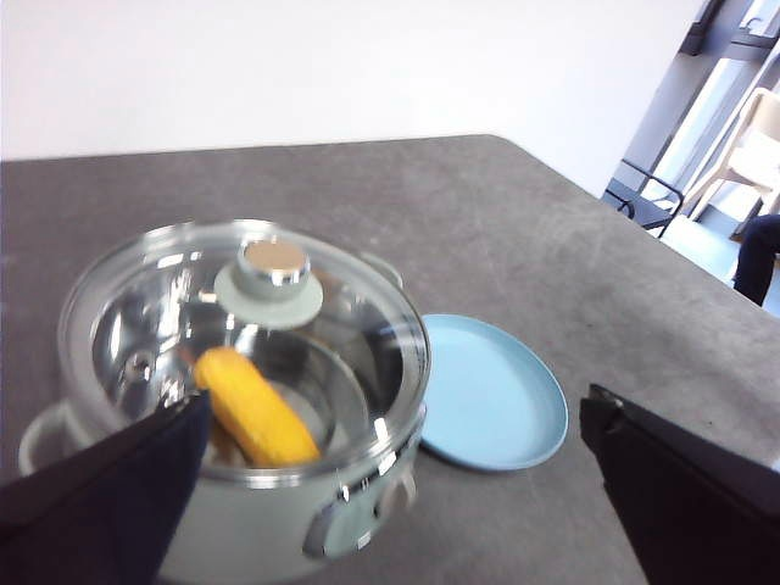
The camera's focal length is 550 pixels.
the yellow corn at pixel <254, 408> side-to-side offset from the jaws	left 10.1 cm
forward gap from the fingertips along the approach axis to the yellow corn at pixel <254, 408>	22.6 cm
